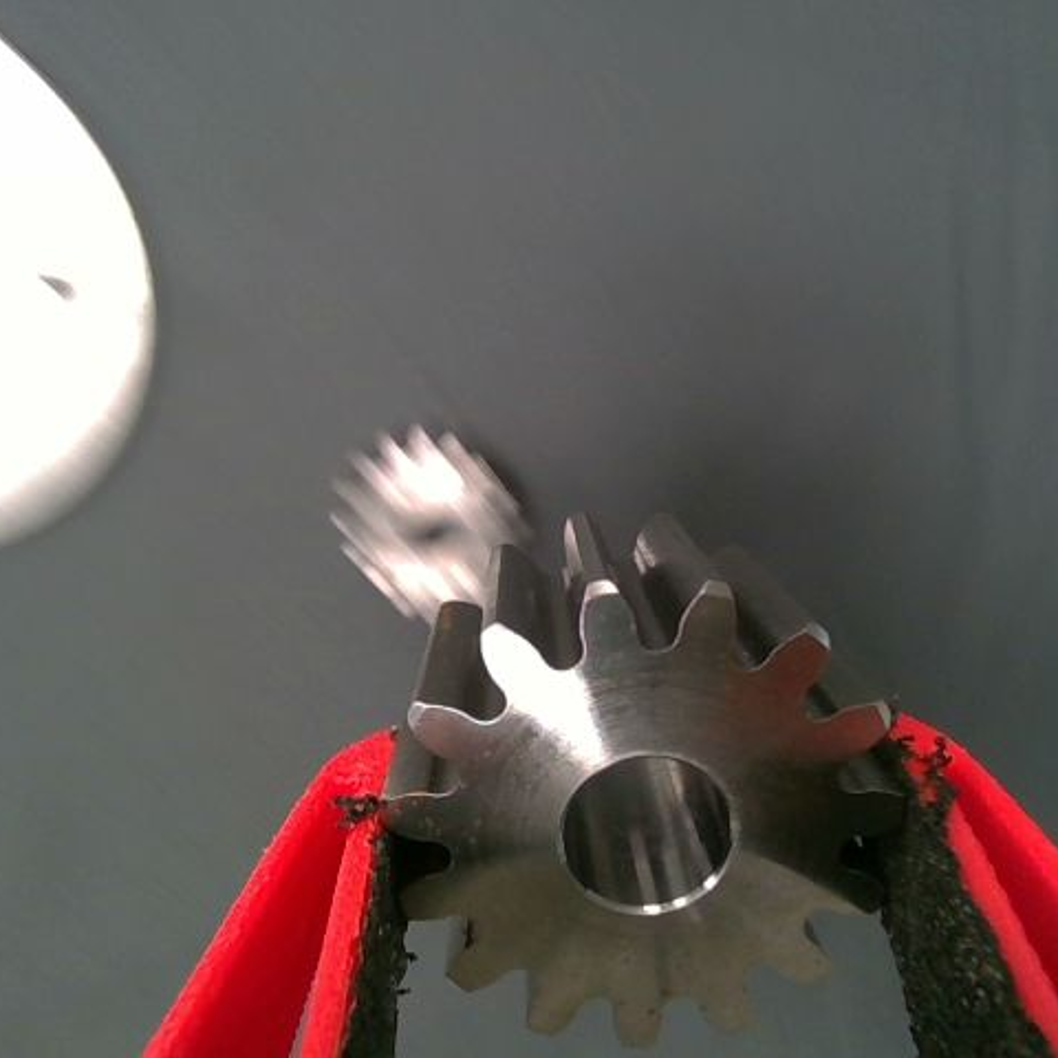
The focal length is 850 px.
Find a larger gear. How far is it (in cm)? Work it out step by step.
Location: (640, 814)
Endpoints: (408, 723), (856, 841)
Span in the image = sqrt((856 - 408)^2 + (841 - 723)^2) = 463 px
Real span ≈ 4.3 cm
Depth = focal length * real span / span in the image = 850 * 4.3 / 463 = 7.9 cm
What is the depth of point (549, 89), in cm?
20.9
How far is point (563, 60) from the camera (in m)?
0.208
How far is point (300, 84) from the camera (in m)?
0.205
